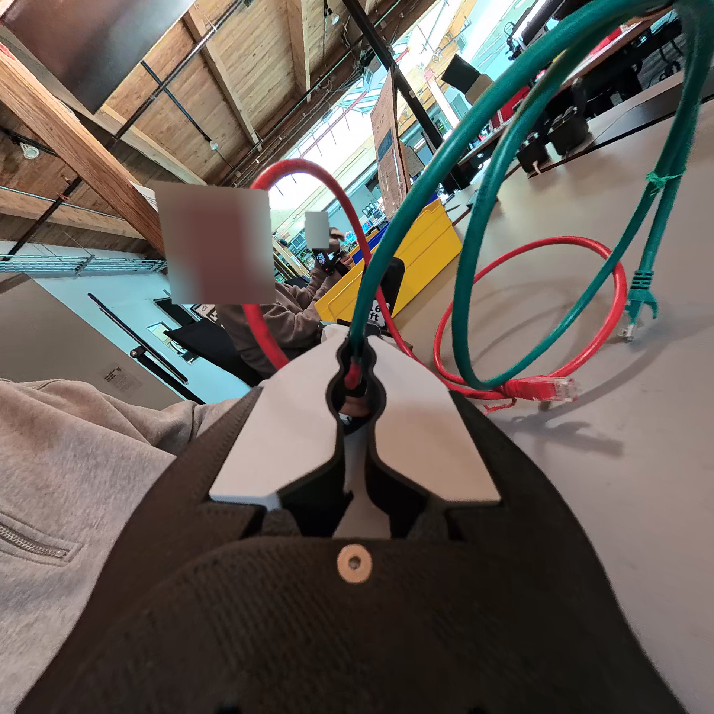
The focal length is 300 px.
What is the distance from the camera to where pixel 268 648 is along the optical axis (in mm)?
41

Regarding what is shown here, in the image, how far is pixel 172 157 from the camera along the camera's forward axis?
4.115 meters

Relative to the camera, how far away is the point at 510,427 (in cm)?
19.7

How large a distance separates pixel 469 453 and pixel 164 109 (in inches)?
203.36

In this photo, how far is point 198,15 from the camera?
2694mm

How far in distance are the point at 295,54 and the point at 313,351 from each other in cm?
634.0

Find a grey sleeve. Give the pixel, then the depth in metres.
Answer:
(77, 463), 0.275 metres

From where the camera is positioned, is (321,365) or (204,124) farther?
(204,124)

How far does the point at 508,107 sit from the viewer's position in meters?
2.272

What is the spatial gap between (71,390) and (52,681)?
1.341 feet

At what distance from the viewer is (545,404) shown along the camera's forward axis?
19.1 cm

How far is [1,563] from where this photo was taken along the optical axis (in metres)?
0.197

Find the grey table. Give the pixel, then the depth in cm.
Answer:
[618,502], 12.9 cm

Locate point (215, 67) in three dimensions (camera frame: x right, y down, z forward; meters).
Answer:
(-1.621, -3.303, 3.422)

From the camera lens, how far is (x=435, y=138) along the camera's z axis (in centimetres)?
147.3

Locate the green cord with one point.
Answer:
[390, 239]

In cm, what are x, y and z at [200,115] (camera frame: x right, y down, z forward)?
(-216.0, -334.1, 413.8)

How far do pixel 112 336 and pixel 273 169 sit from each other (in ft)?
15.421

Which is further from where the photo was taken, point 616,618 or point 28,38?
point 28,38

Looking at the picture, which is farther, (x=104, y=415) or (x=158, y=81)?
(x=158, y=81)
